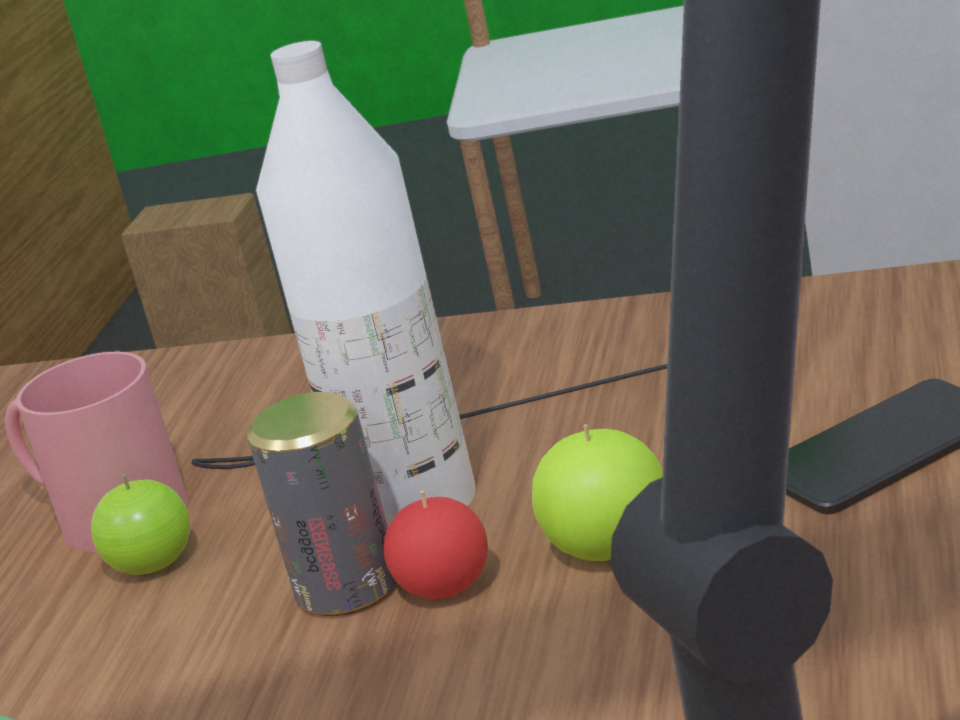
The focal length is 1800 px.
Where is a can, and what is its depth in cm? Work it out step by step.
Location: (322, 502)
Edge pixels: (294, 396), (355, 612)
Apparent size = sqrt((355 - 294)^2 + (612 - 396)^2) = 224 px
Actual size ≈ 13.3 cm
Depth = focal length * actual size / apparent size = 1800 * 13.3 / 224 = 106.9 cm
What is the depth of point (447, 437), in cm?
114.2
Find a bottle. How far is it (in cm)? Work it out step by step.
Location: (359, 283)
Edge pixels: (286, 298), (422, 264)
Apparent size = sqrt((422 - 286)^2 + (298 - 264)^2) = 140 px
Actual size ≈ 8.5 cm
Depth = focal length * actual size / apparent size = 1800 * 8.5 / 140 = 109.3 cm
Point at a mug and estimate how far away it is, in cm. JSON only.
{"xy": [91, 436], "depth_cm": 117.5}
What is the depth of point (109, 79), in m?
4.228
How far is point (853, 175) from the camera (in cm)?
241.0
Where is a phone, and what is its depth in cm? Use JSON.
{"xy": [875, 447], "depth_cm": 111.4}
